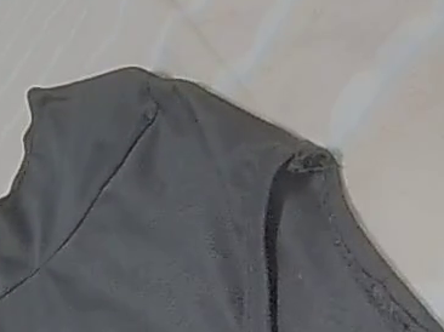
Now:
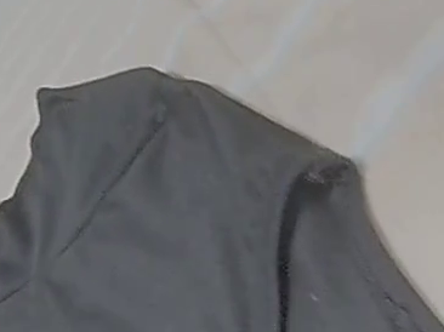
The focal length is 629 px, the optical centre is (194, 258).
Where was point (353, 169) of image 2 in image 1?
[331, 158]
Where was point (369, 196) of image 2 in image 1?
[346, 183]
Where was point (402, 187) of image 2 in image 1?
[375, 173]
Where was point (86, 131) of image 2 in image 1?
[79, 129]
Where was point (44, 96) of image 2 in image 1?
[35, 95]
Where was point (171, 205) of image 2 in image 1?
[166, 196]
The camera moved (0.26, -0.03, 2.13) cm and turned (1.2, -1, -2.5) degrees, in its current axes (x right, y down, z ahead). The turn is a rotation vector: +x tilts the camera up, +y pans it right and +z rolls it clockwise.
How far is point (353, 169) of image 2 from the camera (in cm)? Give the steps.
Match in image 1: (331, 158)
Lens distortion: small
With the camera's turn undone = (331, 158) rotated by (-1.2, 1, 2.5) degrees = (346, 177)
Disparity in y = 177 - 169 = 8 px, too small to triangulate
Depth by eye ≈ 19.2 cm
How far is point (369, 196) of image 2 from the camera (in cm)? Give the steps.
Match in image 1: (346, 183)
Lens distortion: small
With the camera's turn undone = (346, 183) rotated by (-1.2, 1, 2.5) degrees = (360, 203)
Disparity in x = 360 - 369 = -9 px, too small to triangulate
Depth by eye ≈ 18.7 cm
